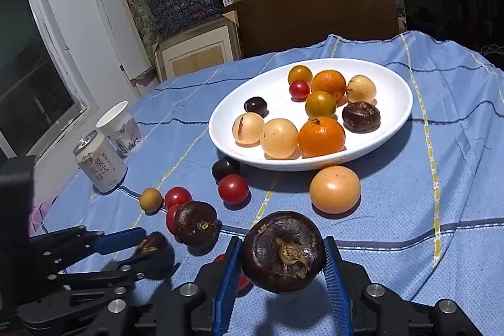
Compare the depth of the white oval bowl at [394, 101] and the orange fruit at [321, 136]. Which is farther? Farther: the white oval bowl
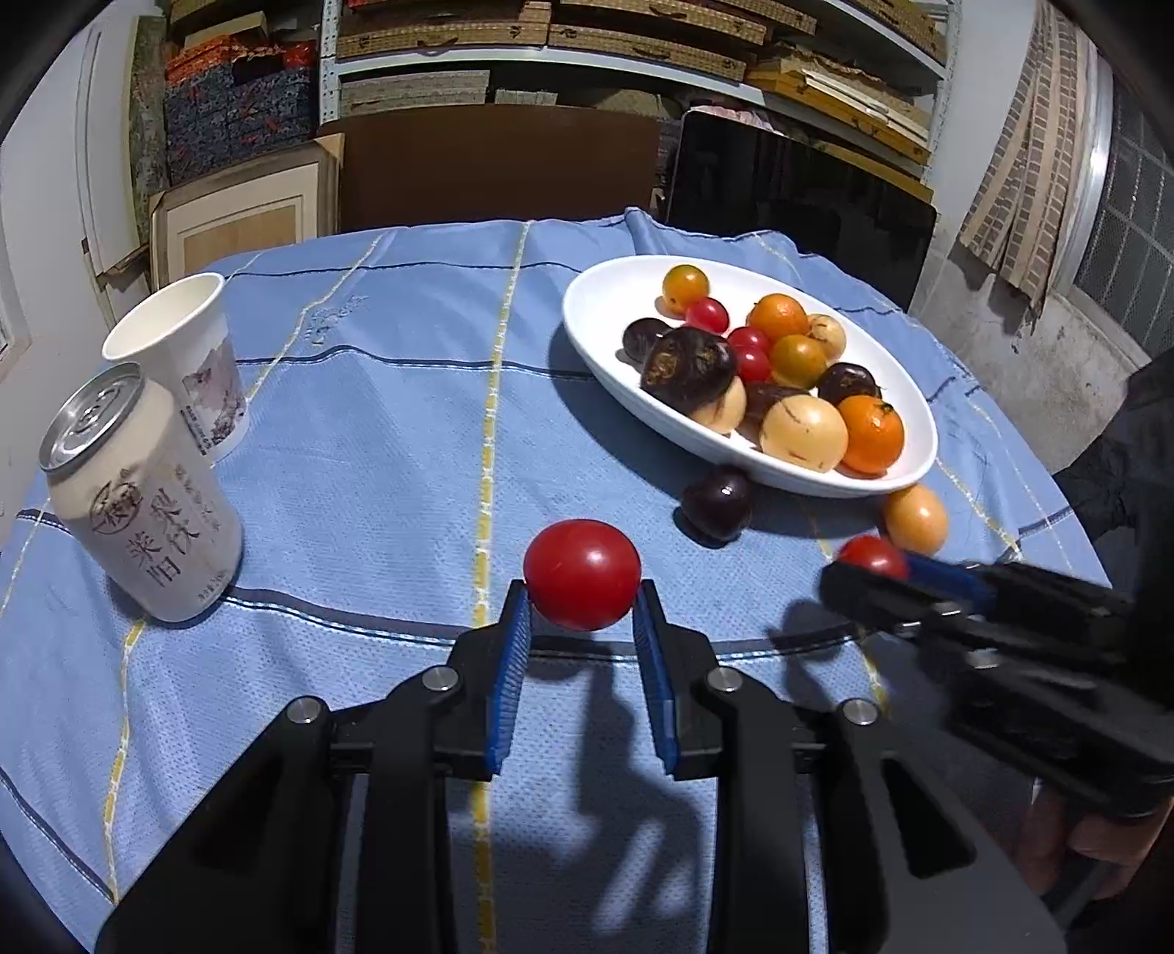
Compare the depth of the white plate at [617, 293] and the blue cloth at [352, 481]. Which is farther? Farther: the white plate
